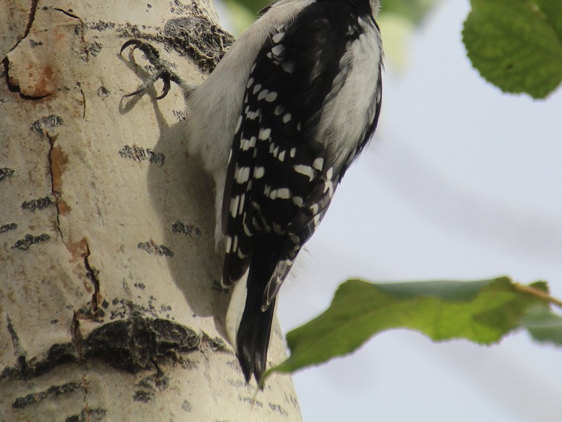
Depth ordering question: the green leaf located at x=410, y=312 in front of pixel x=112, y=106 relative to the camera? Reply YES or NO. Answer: YES
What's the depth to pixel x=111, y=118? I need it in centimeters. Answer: 61.8
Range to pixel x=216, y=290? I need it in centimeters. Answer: 61.7
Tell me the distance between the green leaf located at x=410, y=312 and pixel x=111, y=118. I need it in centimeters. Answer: 19.3
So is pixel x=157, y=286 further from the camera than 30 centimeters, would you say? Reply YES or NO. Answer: YES
